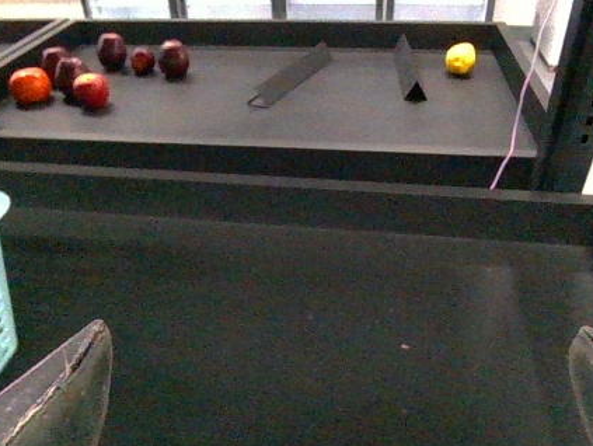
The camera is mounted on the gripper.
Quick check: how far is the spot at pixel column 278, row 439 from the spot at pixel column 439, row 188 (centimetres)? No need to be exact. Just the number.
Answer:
42
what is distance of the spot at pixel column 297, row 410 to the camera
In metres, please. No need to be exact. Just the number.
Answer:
0.56
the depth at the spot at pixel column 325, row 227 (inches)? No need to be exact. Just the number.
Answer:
32
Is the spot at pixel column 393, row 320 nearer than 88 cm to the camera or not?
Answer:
yes
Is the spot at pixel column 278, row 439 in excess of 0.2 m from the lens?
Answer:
yes
